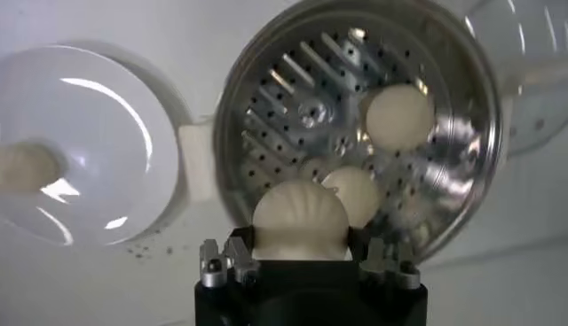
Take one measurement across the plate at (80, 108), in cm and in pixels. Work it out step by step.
Real span: about 32.1 cm
Opposite edges: (89, 51), (89, 244)
Span in the image = 244 - 51 = 193 px
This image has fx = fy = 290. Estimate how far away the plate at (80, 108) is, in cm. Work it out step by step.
Distance from the camera = focal length * real span / span in the image = 290 * 32.1 / 193 = 48.2 cm
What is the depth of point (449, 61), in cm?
32.0
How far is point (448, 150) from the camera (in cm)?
36.2
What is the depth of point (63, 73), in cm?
43.1
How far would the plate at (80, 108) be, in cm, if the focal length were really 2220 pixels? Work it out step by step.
Distance from the camera = focal length * real span / span in the image = 2220 * 32.1 / 193 = 369.2 cm
